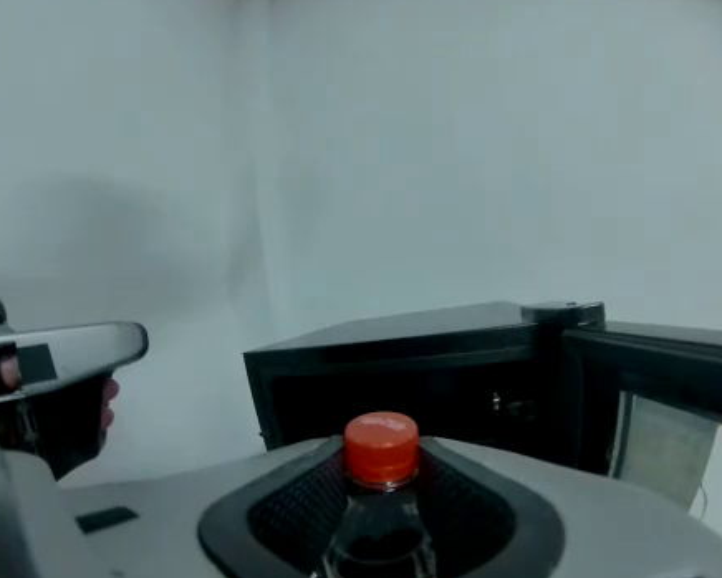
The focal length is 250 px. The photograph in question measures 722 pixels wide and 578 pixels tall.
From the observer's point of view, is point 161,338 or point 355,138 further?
point 355,138

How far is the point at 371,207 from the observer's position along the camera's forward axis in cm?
58.9

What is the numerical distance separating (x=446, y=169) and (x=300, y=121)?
0.441 meters

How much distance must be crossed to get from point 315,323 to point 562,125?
30.55 inches

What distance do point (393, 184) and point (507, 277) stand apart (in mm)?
334

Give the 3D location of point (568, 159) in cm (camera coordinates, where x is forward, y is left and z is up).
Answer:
(43.3, -45.7, 30.7)

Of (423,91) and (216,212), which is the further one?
(216,212)

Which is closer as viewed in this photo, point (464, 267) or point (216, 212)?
point (464, 267)

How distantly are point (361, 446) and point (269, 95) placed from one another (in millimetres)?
976

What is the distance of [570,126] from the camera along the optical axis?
42.6 cm

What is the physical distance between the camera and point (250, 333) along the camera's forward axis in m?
0.666

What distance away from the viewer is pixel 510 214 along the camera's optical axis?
0.484 meters

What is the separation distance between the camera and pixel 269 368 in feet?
0.992

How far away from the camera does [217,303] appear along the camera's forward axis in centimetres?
64.7

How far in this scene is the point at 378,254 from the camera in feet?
1.910

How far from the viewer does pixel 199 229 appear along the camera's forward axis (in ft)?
2.070

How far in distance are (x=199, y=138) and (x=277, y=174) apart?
0.293 metres

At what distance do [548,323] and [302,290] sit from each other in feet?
1.842

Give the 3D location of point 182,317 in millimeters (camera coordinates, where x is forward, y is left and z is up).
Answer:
(546, 436, -59)

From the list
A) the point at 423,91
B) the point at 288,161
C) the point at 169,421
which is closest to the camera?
the point at 169,421

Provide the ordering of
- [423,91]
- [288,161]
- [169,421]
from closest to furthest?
[169,421] < [423,91] < [288,161]

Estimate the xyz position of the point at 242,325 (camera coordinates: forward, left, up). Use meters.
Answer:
(0.674, 0.336, -0.098)

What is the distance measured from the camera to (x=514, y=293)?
18.99 inches
